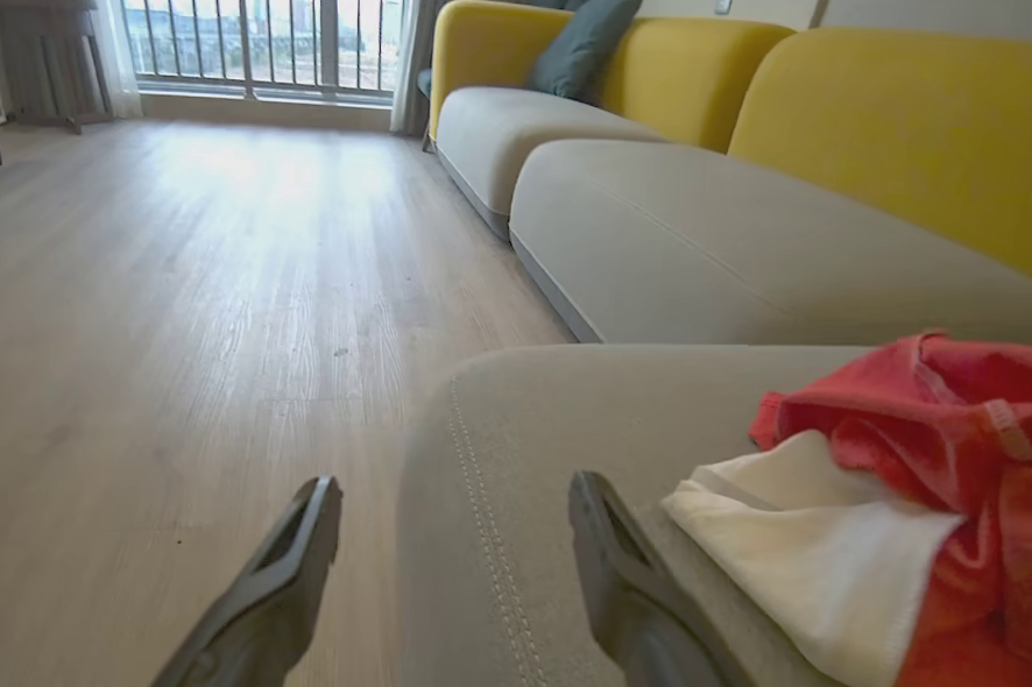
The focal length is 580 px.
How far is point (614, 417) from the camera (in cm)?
37.7
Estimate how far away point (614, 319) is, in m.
1.00
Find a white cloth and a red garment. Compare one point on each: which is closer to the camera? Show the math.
White cloth: at (825, 545), depth ≈ 24.3 cm
Red garment: at (1026, 437), depth ≈ 20.2 cm
Depths: 20.2 < 24.3
Closer to the camera: red garment
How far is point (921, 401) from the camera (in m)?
0.24
